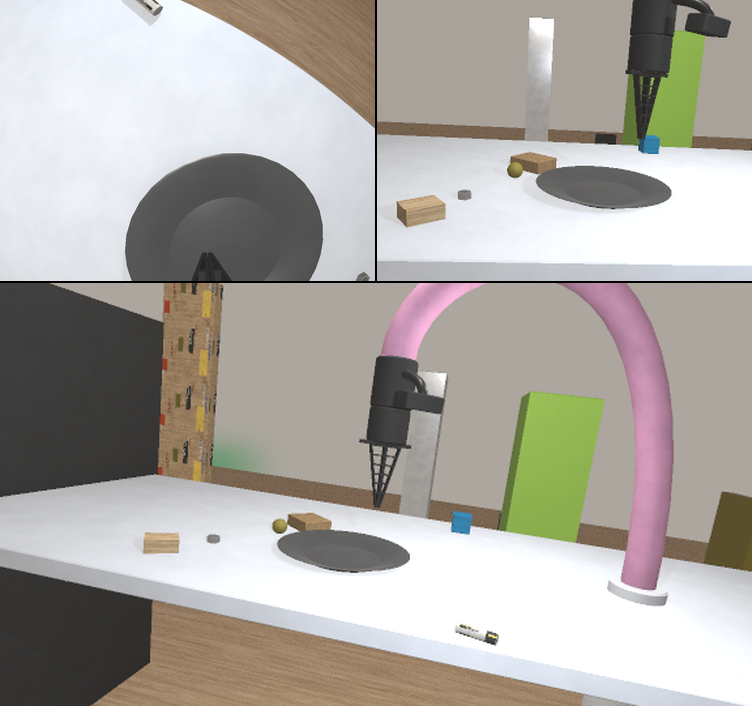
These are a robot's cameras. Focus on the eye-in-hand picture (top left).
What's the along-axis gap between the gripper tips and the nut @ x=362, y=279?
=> 9.7 cm
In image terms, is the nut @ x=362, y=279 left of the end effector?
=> No
